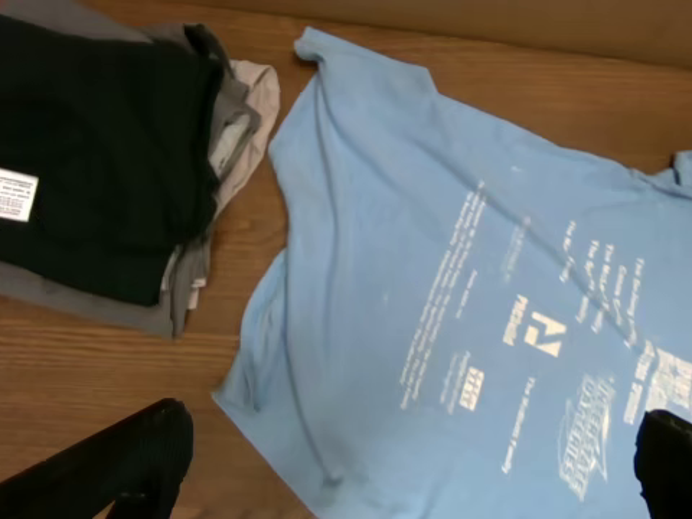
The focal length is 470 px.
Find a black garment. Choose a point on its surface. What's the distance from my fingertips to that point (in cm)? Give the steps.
Where the fingertips would meet: pixel (412, 426), depth ≈ 9.5 cm
Black garment: pixel (84, 113), depth ≈ 36.0 cm
Ahead = object depth − fingertip depth = 36.0 − 9.5 = 26.5 cm
Right of the fingertips ≈ -25.8 cm
Down from the fingertips ≈ -14.8 cm
Straight-line distance = √(ahead² + right² + down²) = √(26.5² + (-25.8)² + (-14.8)²) = 39.8 cm
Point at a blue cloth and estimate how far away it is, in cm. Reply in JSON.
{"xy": [519, 293], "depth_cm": 52.2}
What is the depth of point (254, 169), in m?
0.503
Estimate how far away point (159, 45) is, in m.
0.408
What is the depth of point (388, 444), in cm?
47.1
